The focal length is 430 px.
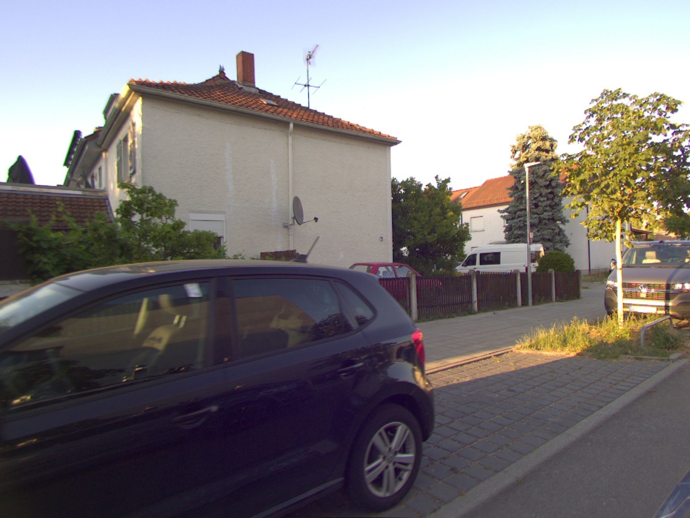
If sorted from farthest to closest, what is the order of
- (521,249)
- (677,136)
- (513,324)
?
1. (521,249)
2. (513,324)
3. (677,136)

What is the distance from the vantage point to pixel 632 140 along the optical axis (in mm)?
7102

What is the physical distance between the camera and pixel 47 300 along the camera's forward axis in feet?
6.11

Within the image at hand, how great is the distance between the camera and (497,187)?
37793 mm

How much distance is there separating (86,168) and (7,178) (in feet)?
13.7

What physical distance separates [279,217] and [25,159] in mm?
9381

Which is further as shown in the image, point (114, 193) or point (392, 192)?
point (392, 192)

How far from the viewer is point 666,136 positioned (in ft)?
24.1

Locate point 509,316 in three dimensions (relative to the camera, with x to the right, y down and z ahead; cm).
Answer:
(423, 142, 1083)

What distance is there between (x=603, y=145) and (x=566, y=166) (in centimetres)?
106

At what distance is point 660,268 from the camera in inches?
369

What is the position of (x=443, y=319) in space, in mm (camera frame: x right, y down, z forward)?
(2413, 1417, 10418)

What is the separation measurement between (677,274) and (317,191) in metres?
9.83

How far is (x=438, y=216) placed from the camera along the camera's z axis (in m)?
16.3

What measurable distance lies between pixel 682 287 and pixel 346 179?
9.75m

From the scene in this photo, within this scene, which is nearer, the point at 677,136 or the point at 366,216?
the point at 677,136

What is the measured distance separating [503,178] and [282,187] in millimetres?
31208

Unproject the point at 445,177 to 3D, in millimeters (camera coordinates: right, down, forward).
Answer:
(4054, -3165, 17076)

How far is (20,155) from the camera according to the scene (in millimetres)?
14924

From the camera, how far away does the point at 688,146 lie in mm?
7216

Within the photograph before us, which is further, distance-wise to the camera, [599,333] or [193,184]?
[193,184]

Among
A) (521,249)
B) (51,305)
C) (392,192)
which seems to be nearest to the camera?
(51,305)

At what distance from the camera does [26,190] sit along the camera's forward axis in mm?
14400
